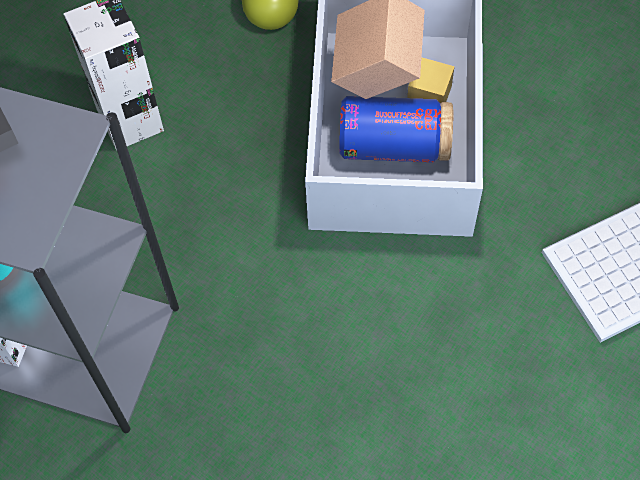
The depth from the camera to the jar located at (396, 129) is 1.42 meters.
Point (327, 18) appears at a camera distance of 1.54 meters.
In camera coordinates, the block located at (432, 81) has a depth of 1.48 meters.
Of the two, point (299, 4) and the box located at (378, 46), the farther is point (299, 4).
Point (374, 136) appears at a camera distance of 1.42 meters.
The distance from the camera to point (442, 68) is 1.49 meters.
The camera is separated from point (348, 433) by 1.33 meters.
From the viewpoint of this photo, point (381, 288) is 1.41 meters away.
